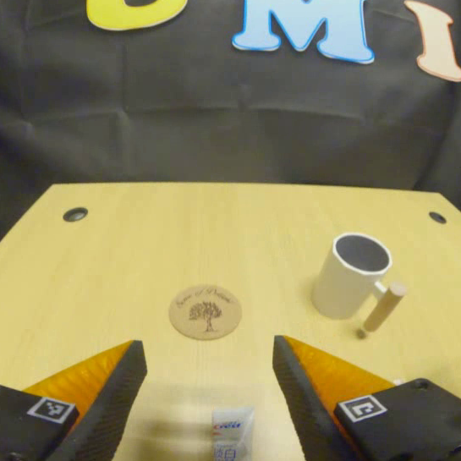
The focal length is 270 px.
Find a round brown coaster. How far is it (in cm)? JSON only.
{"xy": [205, 312], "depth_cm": 35.2}
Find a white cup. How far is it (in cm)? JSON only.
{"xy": [349, 276], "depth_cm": 28.7}
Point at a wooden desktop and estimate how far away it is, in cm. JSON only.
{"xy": [92, 281], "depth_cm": 40.2}
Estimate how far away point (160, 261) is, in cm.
45.7
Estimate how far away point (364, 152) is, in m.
0.73
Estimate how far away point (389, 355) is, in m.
0.27
